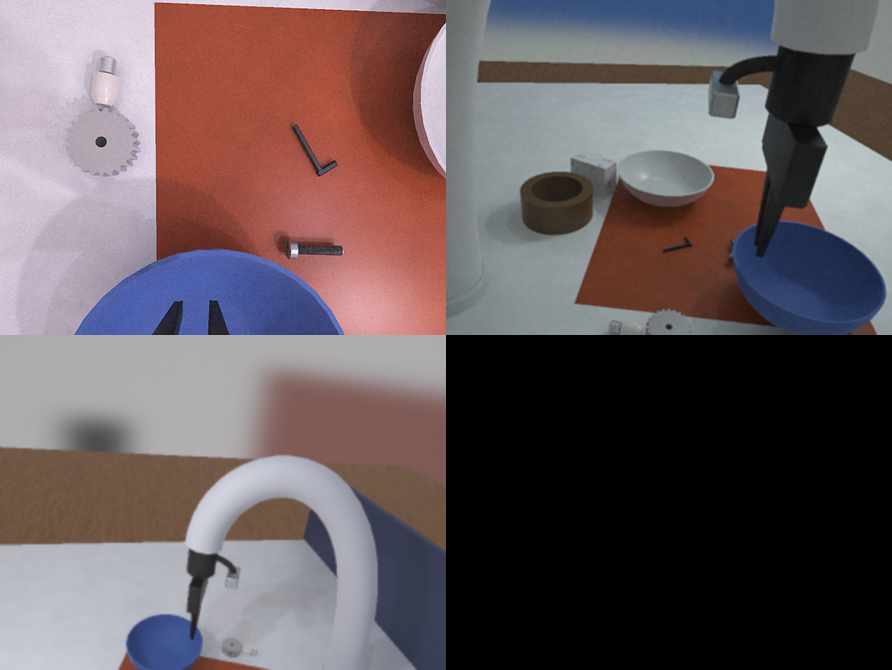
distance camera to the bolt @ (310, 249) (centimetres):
24.5
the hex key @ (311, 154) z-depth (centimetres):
25.3
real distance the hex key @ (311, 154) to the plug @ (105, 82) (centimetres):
16.7
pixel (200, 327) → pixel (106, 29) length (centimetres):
24.3
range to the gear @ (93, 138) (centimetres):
22.1
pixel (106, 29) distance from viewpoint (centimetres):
24.4
